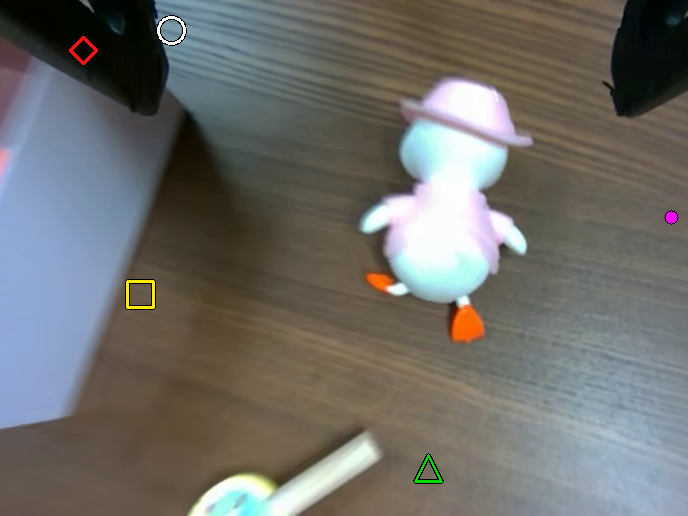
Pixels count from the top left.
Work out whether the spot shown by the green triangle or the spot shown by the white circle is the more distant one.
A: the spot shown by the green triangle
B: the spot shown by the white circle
B
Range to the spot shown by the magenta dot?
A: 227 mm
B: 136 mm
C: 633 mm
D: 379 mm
A
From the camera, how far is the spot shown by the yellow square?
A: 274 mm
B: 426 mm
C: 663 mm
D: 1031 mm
A
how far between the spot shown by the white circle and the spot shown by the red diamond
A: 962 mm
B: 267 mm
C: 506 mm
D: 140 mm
B
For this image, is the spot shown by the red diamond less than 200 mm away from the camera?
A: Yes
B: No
A
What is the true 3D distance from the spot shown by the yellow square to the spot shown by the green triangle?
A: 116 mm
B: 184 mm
B
